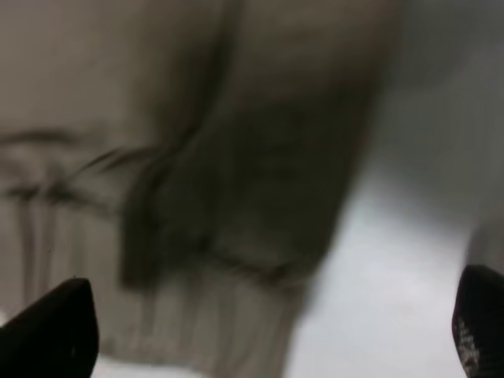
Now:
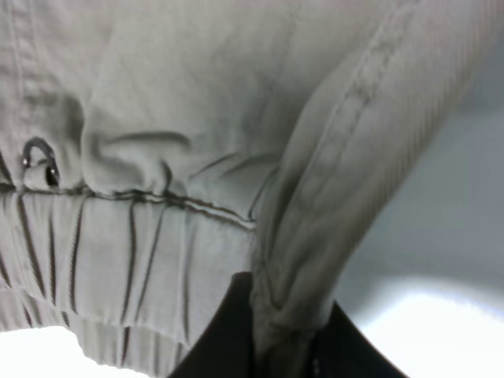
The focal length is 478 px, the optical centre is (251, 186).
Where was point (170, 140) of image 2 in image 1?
[51, 142]
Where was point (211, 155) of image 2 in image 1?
[90, 153]
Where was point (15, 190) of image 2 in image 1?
out of view
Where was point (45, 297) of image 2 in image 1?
out of view
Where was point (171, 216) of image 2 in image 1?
[60, 214]
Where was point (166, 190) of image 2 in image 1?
[53, 190]
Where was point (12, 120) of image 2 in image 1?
out of view
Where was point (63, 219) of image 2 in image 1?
out of view
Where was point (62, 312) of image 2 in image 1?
out of view
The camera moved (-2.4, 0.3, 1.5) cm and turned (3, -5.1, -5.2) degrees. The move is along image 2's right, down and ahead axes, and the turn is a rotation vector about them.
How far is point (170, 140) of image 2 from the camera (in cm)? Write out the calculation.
In image 1: (51, 142)
Lens distortion: small
Without the rotation = (51, 142) rotated by (-3, 5.1, 5.2) degrees = (103, 153)
Shift in x = 103 - 170 = -67 px
Pixels from centre = 103 - 251 = -148 px
Depth = (focal length * move right - pixels from centre * move ahead) / shift = (478 * (-2.4) - (-148) * 1.5) / (-67) = (-1147.2 - (-222)) / (-67) = -925.2 / (-67) = 13.8 cm
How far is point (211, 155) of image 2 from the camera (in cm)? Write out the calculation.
In image 1: (90, 153)
Lens distortion: small
Without the rotation = (90, 153) rotated by (-3, 5.1, 5.2) degrees = (139, 166)
Shift in x = 139 - 211 = -72 px
Pixels from centre = 139 - 251 = -112 px
Depth = (focal length * move right - pixels from centre * move ahead) / shift = (478 * (-2.4) - (-112) * 1.5) / (-72) = (-1147.2 - (-168)) / (-72) = -979.2 / (-72) = 13.6 cm
